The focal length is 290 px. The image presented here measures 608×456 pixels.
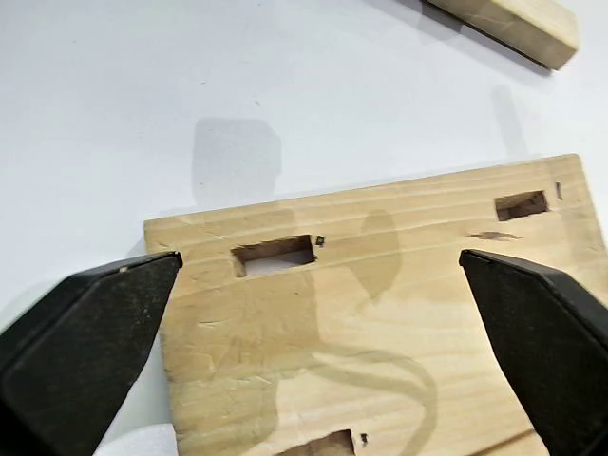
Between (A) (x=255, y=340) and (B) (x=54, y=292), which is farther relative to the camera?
(A) (x=255, y=340)

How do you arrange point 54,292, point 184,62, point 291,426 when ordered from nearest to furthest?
1. point 54,292
2. point 291,426
3. point 184,62

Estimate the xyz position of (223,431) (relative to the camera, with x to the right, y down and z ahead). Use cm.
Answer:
(-3.7, 7.7, 11.7)

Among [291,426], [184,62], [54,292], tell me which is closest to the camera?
[54,292]

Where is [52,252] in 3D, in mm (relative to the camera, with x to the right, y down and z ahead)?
(-122, 4, 133)

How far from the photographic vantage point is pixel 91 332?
2.43 inches

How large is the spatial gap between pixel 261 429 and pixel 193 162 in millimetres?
131

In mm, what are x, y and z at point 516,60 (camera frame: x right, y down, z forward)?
(144, -131, 206)

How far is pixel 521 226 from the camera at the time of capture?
0.518 feet

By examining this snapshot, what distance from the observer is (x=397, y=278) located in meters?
0.140

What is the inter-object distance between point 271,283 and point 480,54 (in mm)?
213

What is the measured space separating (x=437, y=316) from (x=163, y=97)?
18.0cm

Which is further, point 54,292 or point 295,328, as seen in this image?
point 295,328

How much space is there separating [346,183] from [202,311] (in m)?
0.101

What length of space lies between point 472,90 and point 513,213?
9.0cm

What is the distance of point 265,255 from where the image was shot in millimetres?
144

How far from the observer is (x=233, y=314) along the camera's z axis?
12.3 cm

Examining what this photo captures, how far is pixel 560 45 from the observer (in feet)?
0.621

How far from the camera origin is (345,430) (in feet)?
0.412

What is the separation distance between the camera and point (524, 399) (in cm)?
7.0

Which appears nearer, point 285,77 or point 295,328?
point 295,328

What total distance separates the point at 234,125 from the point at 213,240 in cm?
7.1

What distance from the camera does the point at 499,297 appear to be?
80 mm
